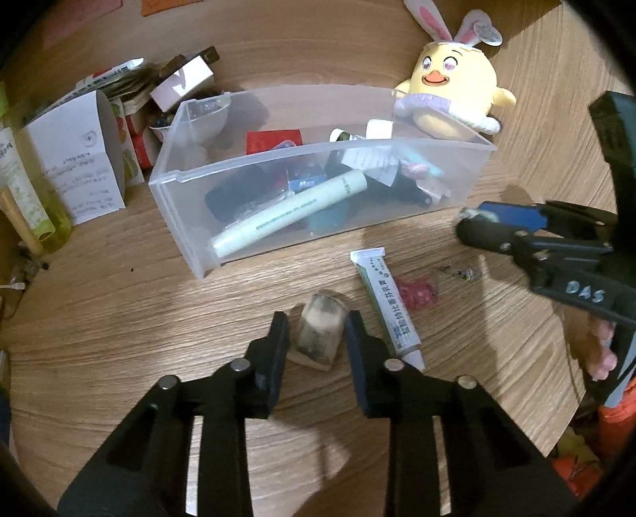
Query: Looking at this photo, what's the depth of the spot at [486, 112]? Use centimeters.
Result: 24.8 centimeters.
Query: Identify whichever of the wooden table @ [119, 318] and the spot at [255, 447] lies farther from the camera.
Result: The wooden table @ [119, 318].
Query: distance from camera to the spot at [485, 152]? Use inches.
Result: 6.4 inches.
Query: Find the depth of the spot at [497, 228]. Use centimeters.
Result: 11.5 centimeters.
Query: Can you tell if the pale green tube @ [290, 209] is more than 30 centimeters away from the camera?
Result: No.
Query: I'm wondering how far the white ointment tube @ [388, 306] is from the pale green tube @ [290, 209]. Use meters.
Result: 0.079 meters.
